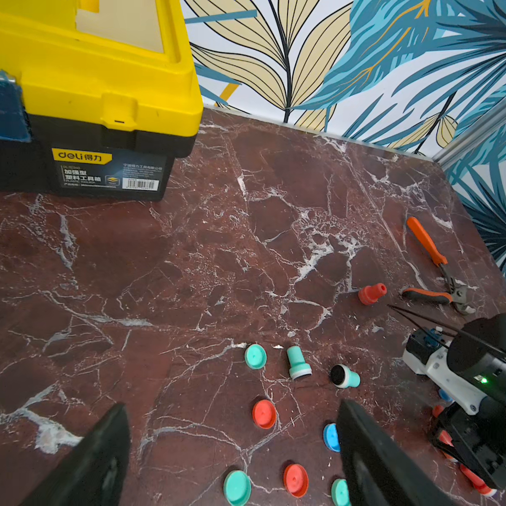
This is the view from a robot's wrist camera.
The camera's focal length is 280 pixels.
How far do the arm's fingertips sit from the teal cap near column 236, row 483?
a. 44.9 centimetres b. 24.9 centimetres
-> b
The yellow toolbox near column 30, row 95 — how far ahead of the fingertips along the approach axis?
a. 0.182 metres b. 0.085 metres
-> a
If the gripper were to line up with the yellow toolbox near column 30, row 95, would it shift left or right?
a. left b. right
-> a
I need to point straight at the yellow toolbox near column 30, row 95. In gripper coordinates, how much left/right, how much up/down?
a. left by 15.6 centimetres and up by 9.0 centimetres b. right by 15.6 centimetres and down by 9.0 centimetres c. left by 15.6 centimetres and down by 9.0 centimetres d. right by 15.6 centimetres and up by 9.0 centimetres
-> a
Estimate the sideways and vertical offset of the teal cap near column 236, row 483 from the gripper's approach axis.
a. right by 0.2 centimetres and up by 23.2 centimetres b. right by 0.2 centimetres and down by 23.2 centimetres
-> b
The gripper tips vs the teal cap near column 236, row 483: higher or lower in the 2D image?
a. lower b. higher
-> b
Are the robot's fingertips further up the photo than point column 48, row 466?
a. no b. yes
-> b
